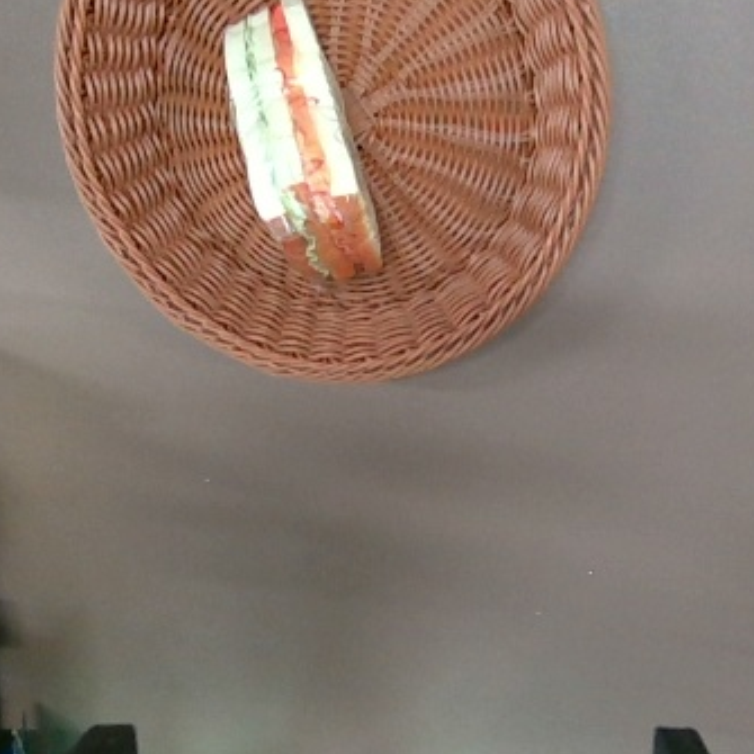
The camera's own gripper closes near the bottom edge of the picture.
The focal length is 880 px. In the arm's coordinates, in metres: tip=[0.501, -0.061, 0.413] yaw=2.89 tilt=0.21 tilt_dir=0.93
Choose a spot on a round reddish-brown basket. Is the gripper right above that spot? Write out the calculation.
Round reddish-brown basket: at (482, 246)
Where the gripper would land: (493, 329)
Gap right in the image ≈ -0.008 m
Gap up in the image ≈ 0.041 m
Image right, in the arm's axes = (cos(yaw), sin(yaw)) = (cos(2.89), sin(2.89)) = (-0.969, 0.249)
Image up, in the arm's axes = (-sin(yaw), cos(yaw)) = (-0.249, -0.969)
Move = gap right · image right + gap up · image up = -0.008 · (-0.969, 0.249) + 0.041 · (-0.249, -0.969) = (-0.002, -0.042) m
New position = tip + move = (0.501, -0.061) + (-0.002, -0.042) = (0.499, -0.103) m
Length of the move = √((-0.002)² + (-0.042)²) = 0.042 m
Lined up (within 0.02 m)? 0.042 ≥ 0.02, so no
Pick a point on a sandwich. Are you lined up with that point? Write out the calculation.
Sandwich: at (304, 136)
Where the gripper would land: (493, 329)
Gap right in the image ≈ -0.088 m
Gap up in the image ≈ 0.104 m
Image right, in the arm's axes = (cos(yaw), sin(yaw)) = (cos(2.89), sin(2.89)) = (-0.969, 0.249)
Image up, in the arm's axes = (-sin(yaw), cos(yaw)) = (-0.249, -0.969)
Move = gap right · image right + gap up · image up = -0.088 · (-0.969, 0.249) + 0.104 · (-0.249, -0.969) = (0.059, -0.123) m
New position = tip + move = (0.501, -0.061) + (0.059, -0.123) = (0.560, -0.184) m
Length of the move = √(0.059² + (-0.123)²) = 0.136 m
Lined up (within 0.02 m)? 0.136 ≥ 0.02, so no
